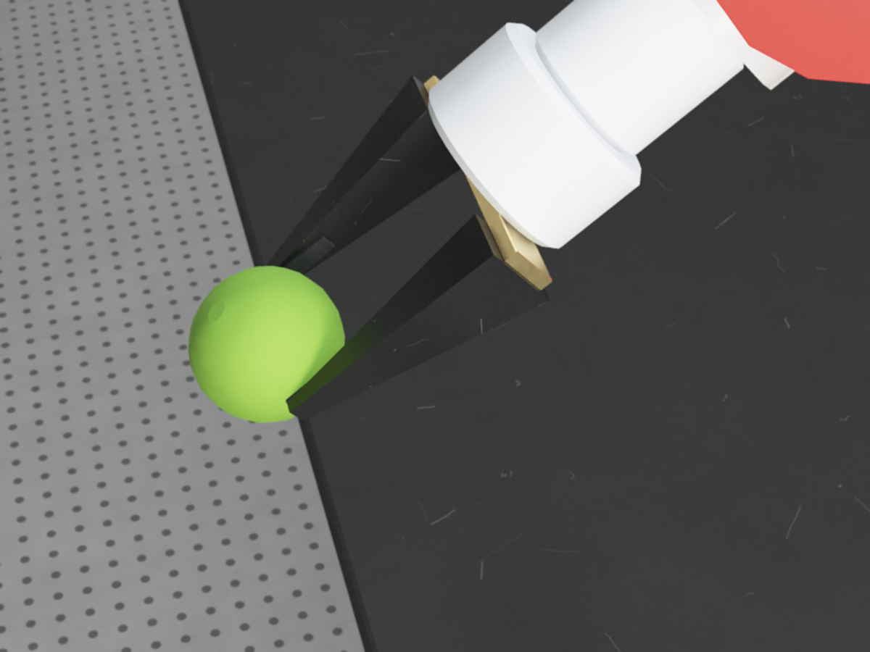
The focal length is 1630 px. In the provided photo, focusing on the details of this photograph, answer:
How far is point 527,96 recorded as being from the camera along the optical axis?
55.5 cm

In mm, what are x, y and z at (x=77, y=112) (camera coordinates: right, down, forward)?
(-486, -290, 2214)

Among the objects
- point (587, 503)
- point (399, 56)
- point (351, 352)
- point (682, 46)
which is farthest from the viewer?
point (399, 56)

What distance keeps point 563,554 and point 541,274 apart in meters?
0.271

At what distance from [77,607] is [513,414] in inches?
31.69

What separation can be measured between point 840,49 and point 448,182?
524mm

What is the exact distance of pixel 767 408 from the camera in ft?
2.889

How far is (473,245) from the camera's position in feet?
1.842

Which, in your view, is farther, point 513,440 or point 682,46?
point 513,440

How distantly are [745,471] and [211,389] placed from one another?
34.1 cm

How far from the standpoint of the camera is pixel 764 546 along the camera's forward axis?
2.638 ft

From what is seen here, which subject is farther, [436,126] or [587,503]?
[587,503]

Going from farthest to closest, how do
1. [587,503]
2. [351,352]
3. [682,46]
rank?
[587,503] > [351,352] > [682,46]

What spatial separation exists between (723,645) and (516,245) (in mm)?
286

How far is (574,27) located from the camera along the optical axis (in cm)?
56.2

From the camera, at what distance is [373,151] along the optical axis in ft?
2.060

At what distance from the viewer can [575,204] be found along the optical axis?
1.871 feet

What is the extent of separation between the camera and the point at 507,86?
559 mm

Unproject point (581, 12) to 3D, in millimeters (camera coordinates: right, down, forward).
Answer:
(51, -108, 564)

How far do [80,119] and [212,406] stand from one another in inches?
24.36

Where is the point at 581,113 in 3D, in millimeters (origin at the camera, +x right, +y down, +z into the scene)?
(50, -73, 563)

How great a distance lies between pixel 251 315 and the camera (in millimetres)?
601

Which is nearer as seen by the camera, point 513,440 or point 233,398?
point 233,398
